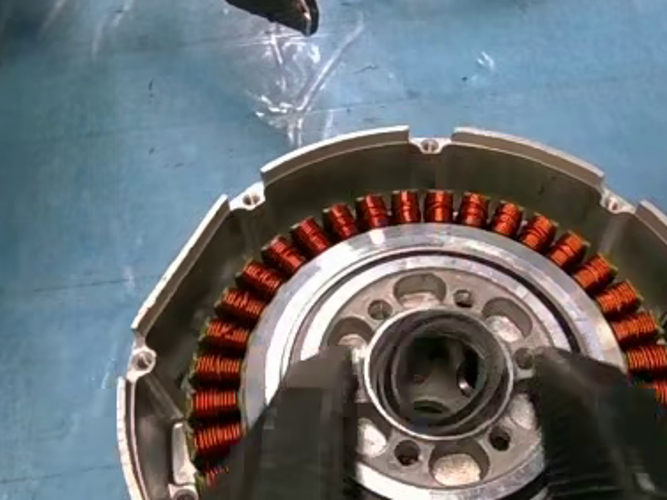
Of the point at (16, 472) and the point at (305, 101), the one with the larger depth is the point at (305, 101).
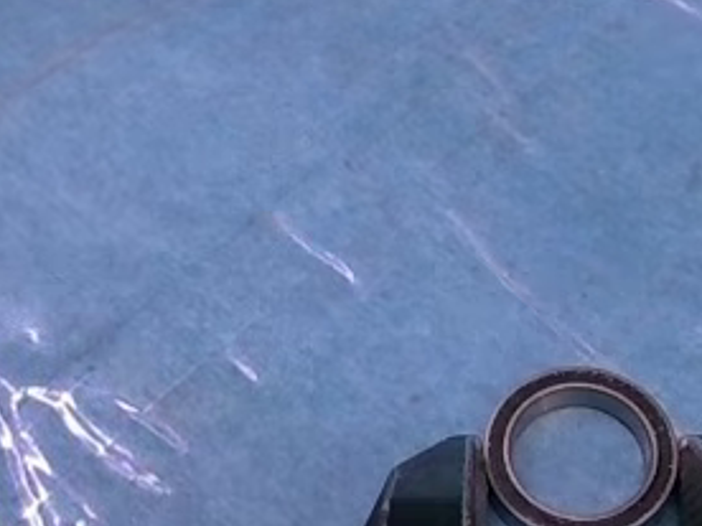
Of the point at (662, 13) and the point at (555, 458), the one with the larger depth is the point at (662, 13).
